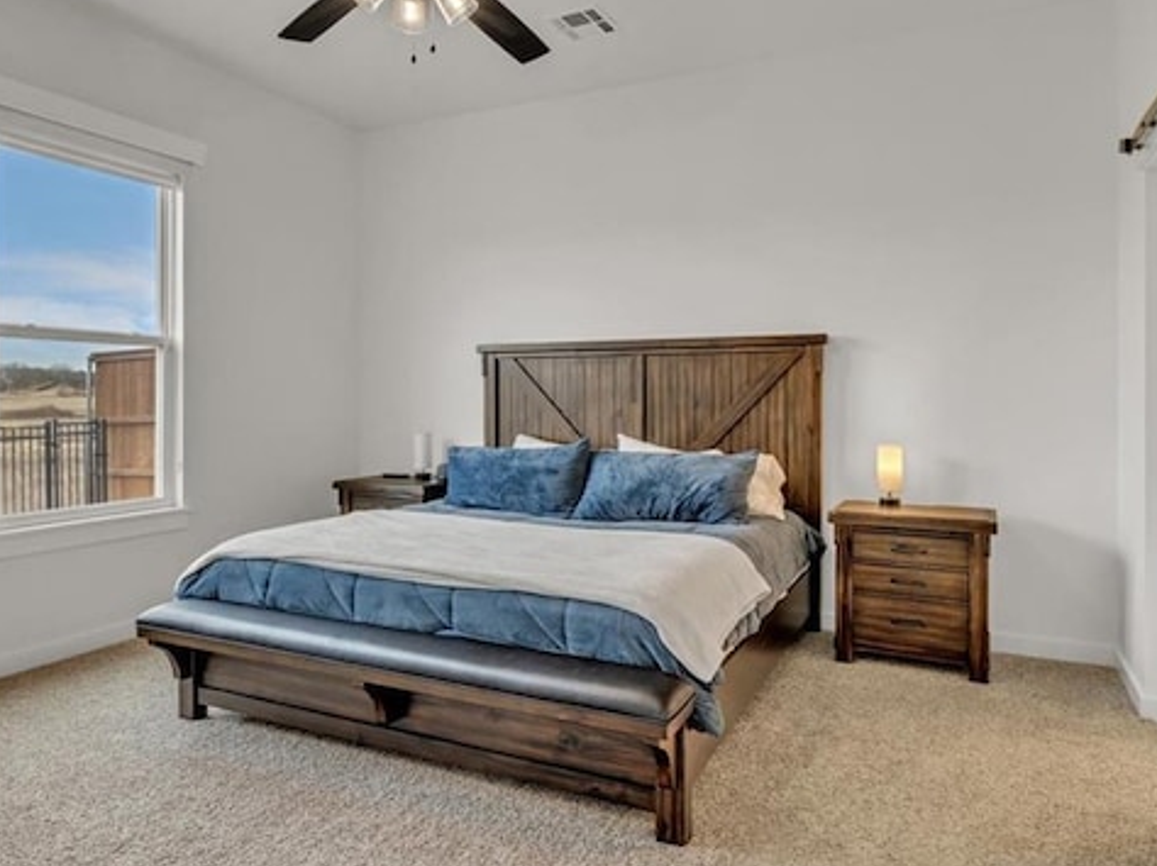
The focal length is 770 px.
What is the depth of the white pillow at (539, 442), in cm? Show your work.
Opposite edges: (511, 443), (562, 444)
True size ≈ 31.4 cm
Apparent size = sqrt((562 - 511)^2 + (444 - 443)^2) = 51 px
Depth = focal length * true size / apparent size = 770 * 31.4 / 51 = 474.1 cm
